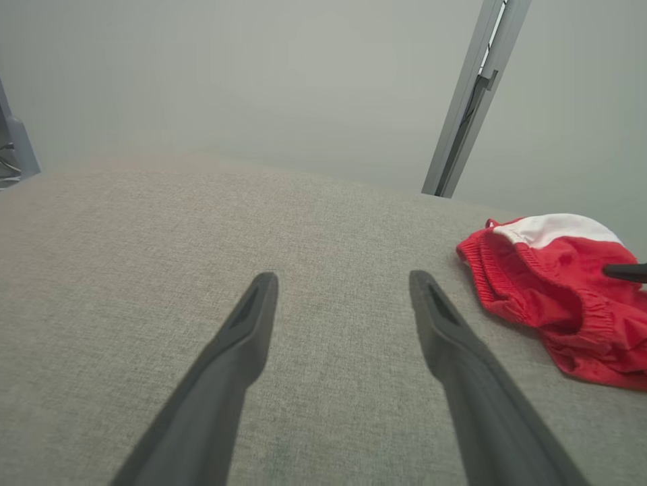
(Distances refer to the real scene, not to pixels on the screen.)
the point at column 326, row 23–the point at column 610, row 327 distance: 61.5 centimetres
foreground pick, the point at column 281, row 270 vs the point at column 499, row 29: the point at column 281, row 270
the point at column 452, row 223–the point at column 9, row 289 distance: 36.5 centimetres
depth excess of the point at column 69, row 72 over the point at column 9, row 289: 49.5 centimetres
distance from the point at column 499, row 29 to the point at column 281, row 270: 59.3 centimetres
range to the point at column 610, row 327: 17.1 centimetres
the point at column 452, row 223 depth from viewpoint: 35.0 centimetres
